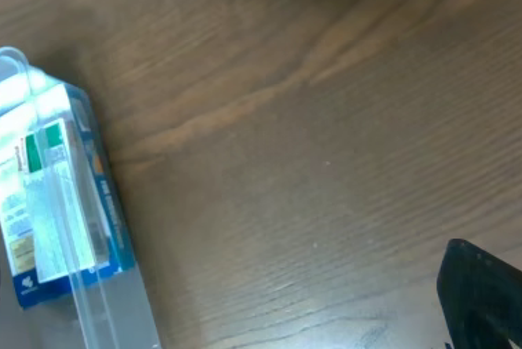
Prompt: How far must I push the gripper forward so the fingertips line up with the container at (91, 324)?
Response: 14.5 centimetres

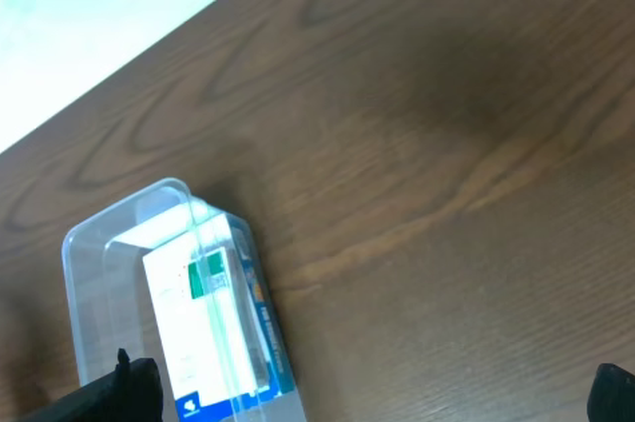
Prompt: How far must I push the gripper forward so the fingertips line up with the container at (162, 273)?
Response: 27.9 centimetres

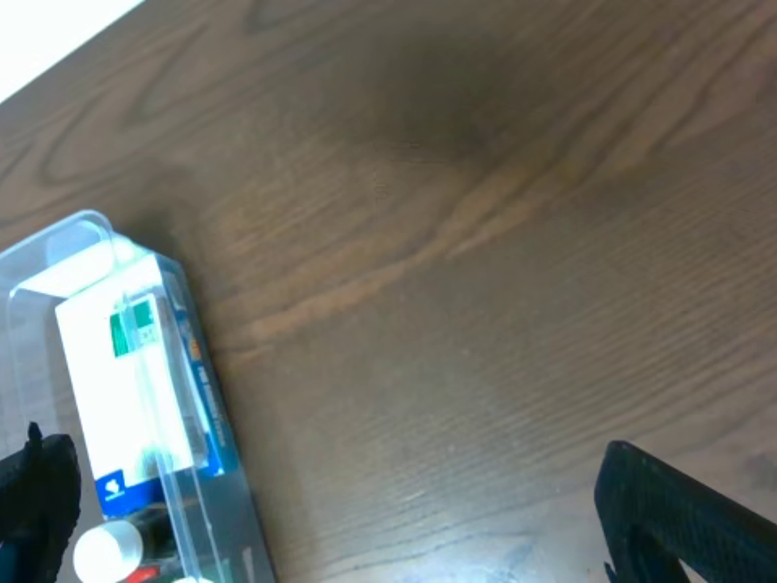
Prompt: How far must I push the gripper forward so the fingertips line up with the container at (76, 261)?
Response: 27.6 centimetres

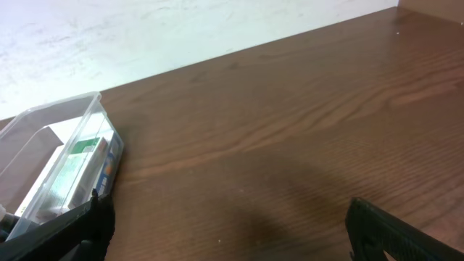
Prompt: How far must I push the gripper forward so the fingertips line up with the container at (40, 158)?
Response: 24.0 centimetres

